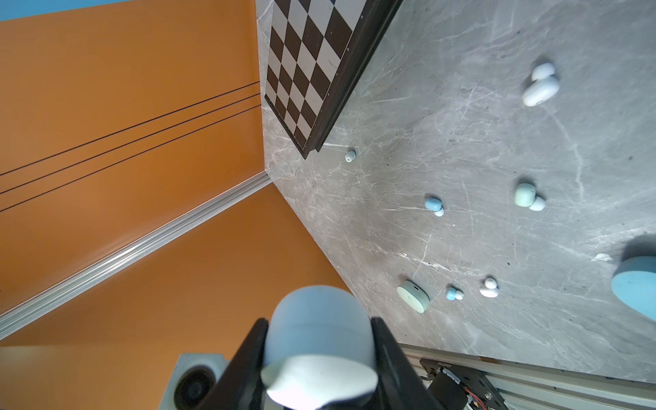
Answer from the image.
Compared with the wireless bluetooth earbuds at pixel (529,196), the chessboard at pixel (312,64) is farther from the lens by 4.5 inches.
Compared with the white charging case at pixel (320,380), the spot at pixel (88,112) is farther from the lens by 13.6 inches.
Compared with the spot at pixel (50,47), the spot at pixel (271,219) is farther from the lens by 22.1 inches.
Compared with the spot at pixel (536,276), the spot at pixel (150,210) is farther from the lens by 17.8 inches.
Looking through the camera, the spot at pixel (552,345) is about 10.9 inches away.
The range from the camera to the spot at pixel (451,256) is 13.4 inches.
